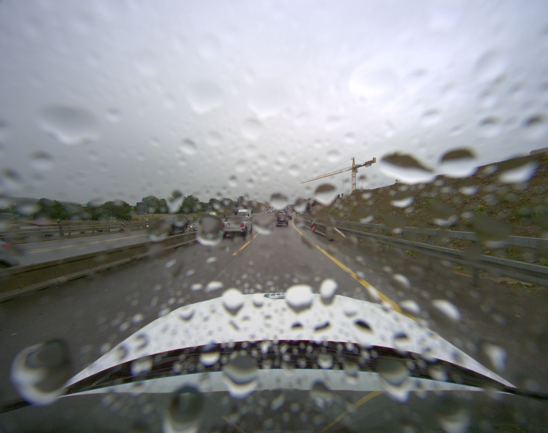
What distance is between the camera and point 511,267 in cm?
363

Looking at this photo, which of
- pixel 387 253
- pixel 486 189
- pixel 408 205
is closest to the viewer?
pixel 387 253

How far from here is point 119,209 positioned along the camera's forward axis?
21.9 metres

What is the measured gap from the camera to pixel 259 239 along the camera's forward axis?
13.8 metres

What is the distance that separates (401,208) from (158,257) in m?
17.8

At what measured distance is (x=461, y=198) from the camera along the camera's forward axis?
1290cm

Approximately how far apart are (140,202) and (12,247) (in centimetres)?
2441

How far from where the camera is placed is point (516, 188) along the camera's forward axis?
1044 cm

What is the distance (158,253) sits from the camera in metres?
8.55

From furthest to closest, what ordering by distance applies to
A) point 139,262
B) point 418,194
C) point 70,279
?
point 418,194, point 139,262, point 70,279

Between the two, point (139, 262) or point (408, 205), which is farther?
point (408, 205)

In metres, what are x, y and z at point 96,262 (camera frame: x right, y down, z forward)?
(-5.12, 1.33, 5.79)

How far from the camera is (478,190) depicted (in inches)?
488

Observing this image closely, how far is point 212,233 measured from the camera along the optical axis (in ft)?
51.6

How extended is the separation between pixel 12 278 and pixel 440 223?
16198 millimetres

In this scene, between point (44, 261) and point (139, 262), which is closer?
point (44, 261)

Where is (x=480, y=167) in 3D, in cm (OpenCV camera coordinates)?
(1501, -350, 1520)

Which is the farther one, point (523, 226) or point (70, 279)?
point (523, 226)

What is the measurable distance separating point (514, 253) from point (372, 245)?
581cm

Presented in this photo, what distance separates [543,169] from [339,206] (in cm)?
2482

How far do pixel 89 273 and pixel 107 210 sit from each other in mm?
20202

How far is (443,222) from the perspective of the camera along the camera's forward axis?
1145cm

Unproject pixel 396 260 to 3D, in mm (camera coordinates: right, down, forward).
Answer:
(4027, 1523, 6975)
